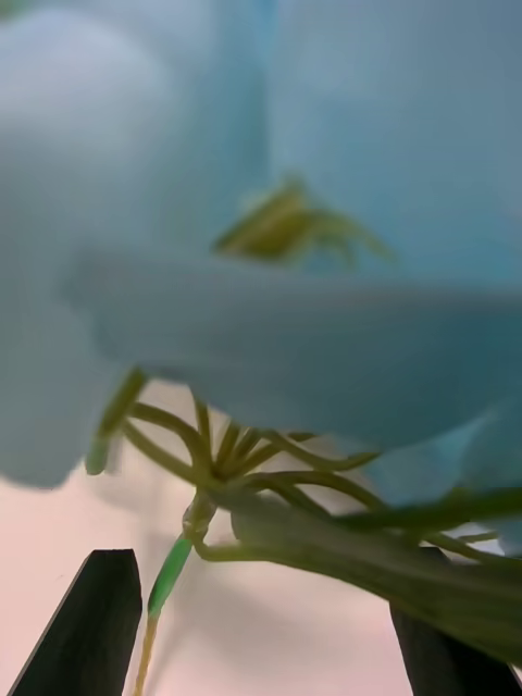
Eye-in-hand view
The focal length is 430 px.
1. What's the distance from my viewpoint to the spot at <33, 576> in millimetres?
130 millimeters.
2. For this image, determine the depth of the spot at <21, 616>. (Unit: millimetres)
136 millimeters.
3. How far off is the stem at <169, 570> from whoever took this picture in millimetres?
120 millimeters.
